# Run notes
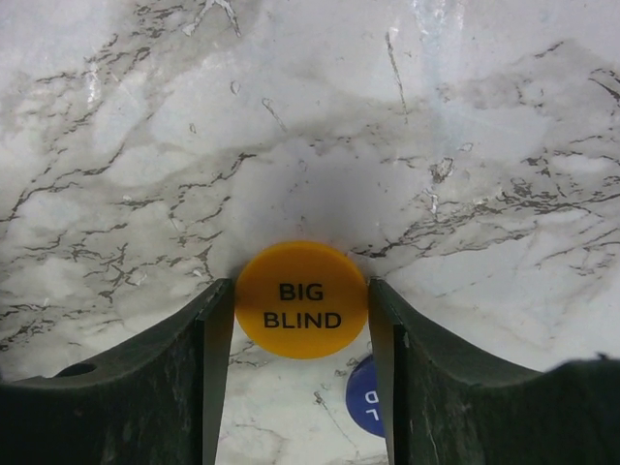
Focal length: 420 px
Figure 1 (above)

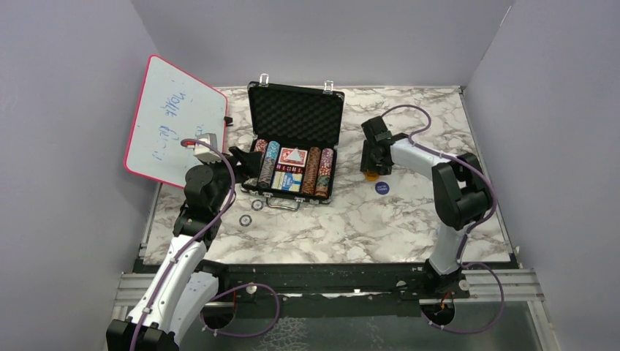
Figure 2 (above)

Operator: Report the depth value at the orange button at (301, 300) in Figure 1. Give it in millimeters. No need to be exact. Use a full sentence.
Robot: The orange button at (301, 300) in Figure 1 appears at a camera distance of 146 mm.
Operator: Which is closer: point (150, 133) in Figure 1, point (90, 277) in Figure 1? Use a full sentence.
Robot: The nearer to the camera, of point (150, 133) in Figure 1 and point (90, 277) in Figure 1, is point (150, 133) in Figure 1.
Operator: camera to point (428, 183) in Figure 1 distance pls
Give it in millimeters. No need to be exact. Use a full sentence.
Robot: Looking through the camera, point (428, 183) in Figure 1 is about 137 mm away.
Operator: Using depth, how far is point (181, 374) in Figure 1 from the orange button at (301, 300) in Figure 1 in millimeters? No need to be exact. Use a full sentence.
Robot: The straight-line distance between point (181, 374) in Figure 1 and the orange button at (301, 300) in Figure 1 is 64 mm.
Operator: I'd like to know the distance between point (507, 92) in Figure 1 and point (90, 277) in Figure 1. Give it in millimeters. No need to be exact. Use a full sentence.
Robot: The 3D distance between point (507, 92) in Figure 1 and point (90, 277) in Figure 1 comes to 155 mm.
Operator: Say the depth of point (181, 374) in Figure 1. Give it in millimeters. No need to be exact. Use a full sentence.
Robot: The depth at point (181, 374) in Figure 1 is 86 mm.
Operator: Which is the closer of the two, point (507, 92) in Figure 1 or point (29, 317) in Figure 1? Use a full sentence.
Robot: Of point (29, 317) in Figure 1 and point (507, 92) in Figure 1, the one nearer the lens is point (507, 92) in Figure 1.
